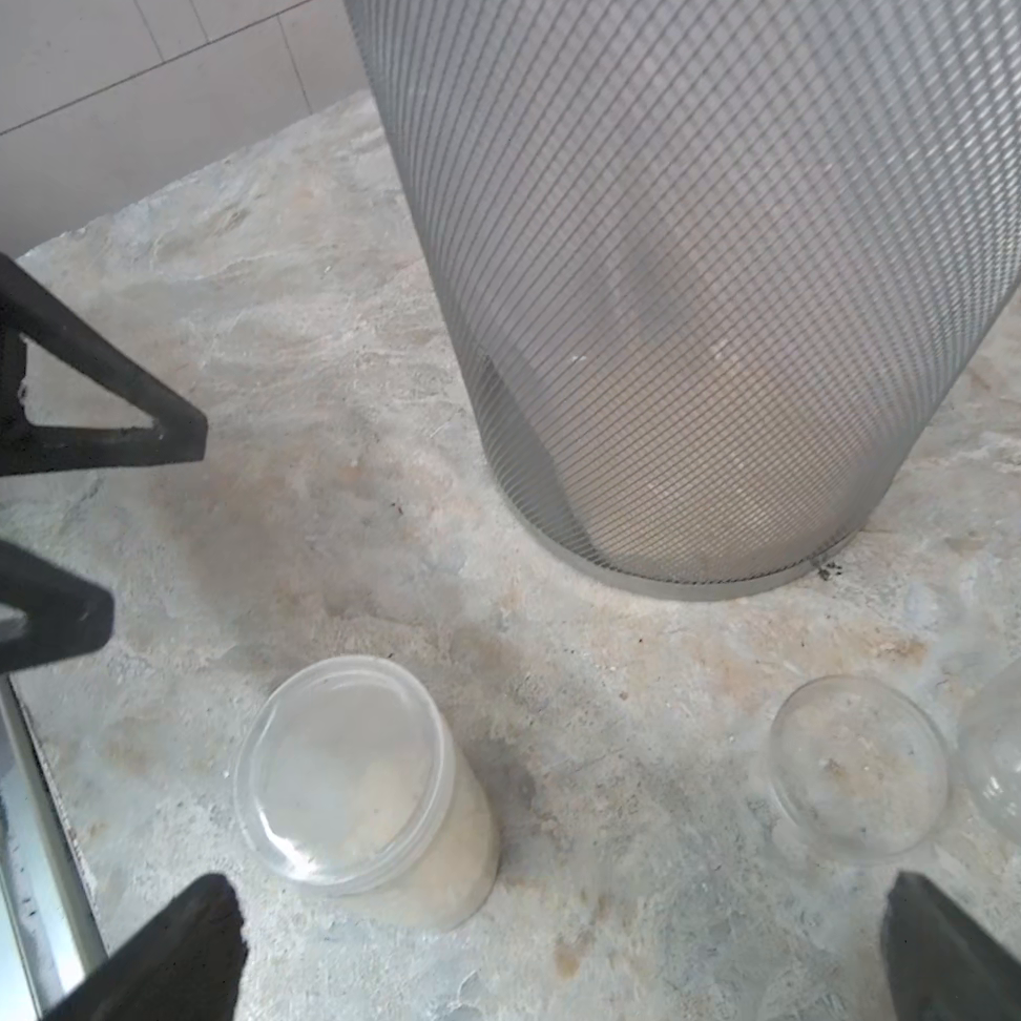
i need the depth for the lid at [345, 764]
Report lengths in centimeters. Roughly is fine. approx. 18 cm
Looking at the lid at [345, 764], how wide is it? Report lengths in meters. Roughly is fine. approx. 0.06 m
